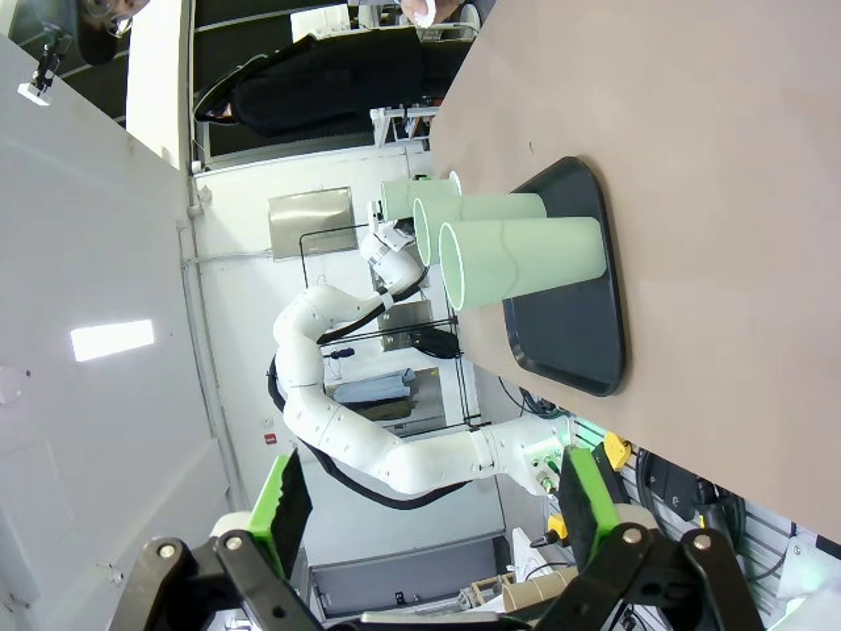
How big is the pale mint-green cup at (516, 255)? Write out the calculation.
Real span ~ 16.8 cm
Opposite edges: (441, 268), (602, 241)
Apparent span = sqrt((602 - 441)**2 + (268 - 241)**2) = 163 px
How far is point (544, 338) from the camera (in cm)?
65.4
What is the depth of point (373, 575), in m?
4.617
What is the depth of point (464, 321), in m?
1.121
